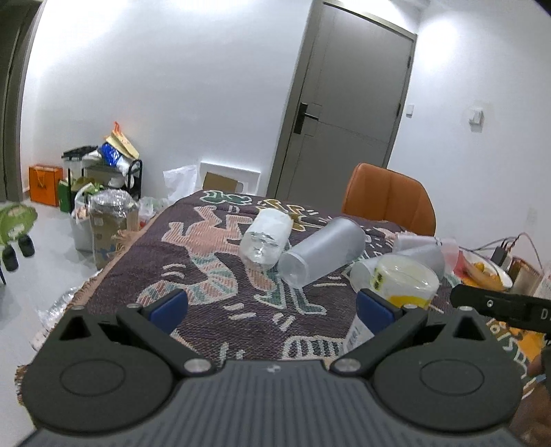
the spot at pixel [204, 135] to the grey door at [344, 113] straight line: 1.03 m
the spot at pixel [257, 143] to the spot at pixel [75, 311] straight line: 1.80 m
the spot at pixel [220, 74] to the spot at pixel [324, 97] straight line: 0.75 m
the spot at pixel [246, 77] to the spot at pixel [453, 178] straight line: 1.46 m
depth of the grey door at [344, 113]: 1.68 m
